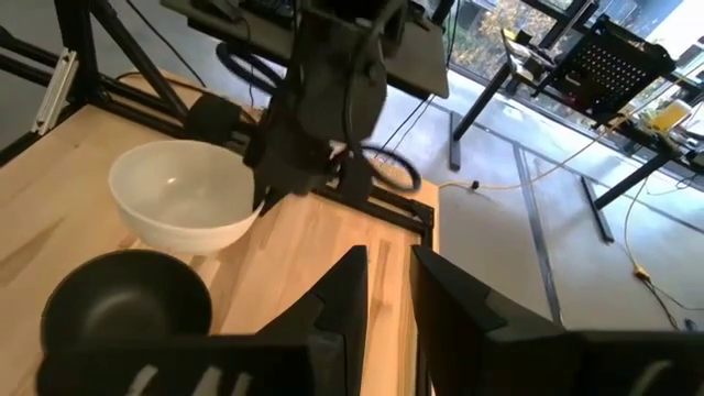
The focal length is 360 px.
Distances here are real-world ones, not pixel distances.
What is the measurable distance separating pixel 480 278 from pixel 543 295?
476mm

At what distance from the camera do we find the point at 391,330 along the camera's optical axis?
2.082 feet

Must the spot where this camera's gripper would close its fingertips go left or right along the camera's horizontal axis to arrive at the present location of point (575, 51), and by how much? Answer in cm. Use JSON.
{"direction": "right", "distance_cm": 117.8}

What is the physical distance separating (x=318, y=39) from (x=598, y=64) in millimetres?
2279

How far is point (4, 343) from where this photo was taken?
424 mm

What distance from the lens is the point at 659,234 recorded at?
3.257 meters

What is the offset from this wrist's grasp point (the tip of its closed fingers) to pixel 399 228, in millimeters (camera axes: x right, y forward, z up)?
(81, 696, -47)

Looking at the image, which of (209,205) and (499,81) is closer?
(209,205)

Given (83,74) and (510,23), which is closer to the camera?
(83,74)

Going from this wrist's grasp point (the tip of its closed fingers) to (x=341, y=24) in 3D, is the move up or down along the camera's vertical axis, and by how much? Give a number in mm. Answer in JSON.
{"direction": "up", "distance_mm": 134}

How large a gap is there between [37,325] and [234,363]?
1.922 ft

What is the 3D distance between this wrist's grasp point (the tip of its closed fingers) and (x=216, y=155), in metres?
0.346

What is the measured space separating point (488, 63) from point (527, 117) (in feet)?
2.380

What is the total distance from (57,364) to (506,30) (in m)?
3.115

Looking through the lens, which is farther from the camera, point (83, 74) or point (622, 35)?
point (622, 35)

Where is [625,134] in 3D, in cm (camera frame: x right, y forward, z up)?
(171.1, 227.8, 41.4)

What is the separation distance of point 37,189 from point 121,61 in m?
0.325

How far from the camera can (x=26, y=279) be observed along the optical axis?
1.544ft

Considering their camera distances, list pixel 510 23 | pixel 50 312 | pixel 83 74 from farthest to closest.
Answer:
pixel 510 23 → pixel 83 74 → pixel 50 312

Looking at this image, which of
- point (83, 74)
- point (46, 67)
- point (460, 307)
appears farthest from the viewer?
point (46, 67)

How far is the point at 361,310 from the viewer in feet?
0.247

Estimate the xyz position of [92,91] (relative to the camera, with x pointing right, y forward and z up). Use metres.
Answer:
(-0.503, 0.669, 0.203)

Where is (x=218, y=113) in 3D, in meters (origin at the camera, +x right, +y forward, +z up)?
(-0.132, 0.336, 0.080)

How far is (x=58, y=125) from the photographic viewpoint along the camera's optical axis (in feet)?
2.076

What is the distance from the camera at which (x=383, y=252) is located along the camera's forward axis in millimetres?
742

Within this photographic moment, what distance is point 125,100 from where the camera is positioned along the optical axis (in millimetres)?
716

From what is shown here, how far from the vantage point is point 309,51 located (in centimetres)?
24.7
